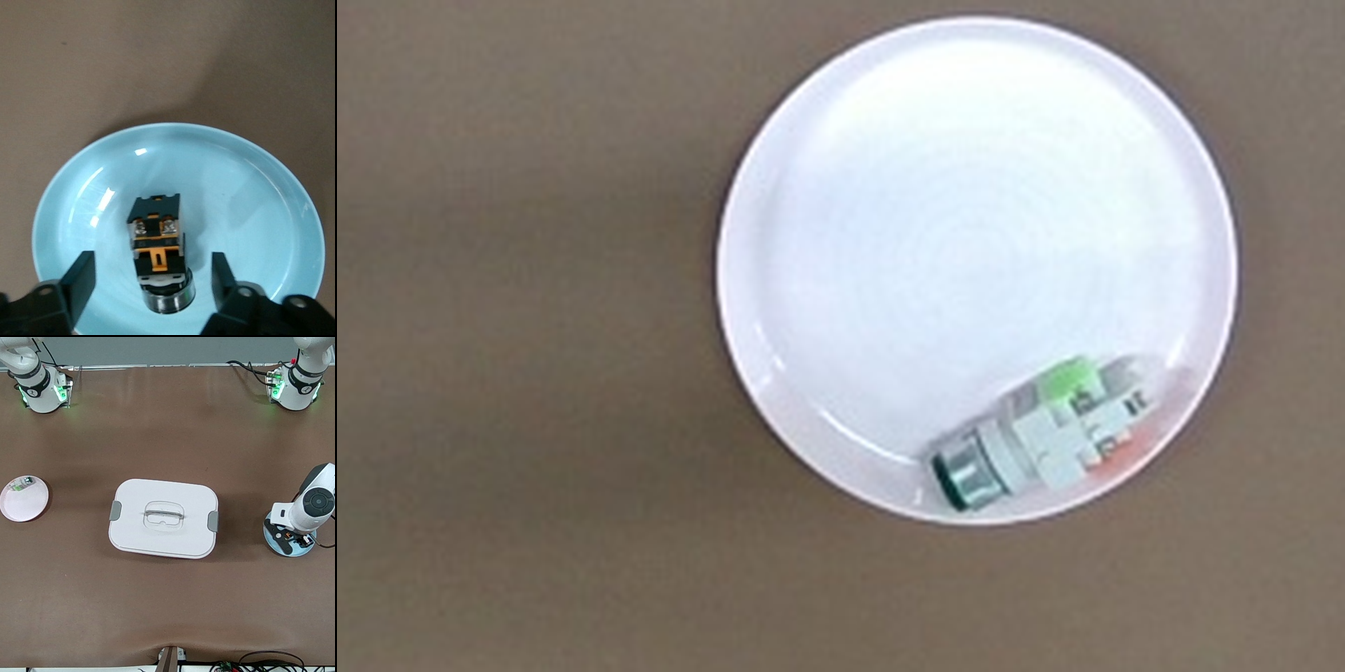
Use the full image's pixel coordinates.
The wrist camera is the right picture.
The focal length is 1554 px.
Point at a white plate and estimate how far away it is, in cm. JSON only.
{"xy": [930, 202], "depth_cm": 56.1}
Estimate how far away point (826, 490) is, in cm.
58.3
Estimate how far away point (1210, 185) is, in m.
0.544
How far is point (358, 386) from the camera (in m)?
0.580
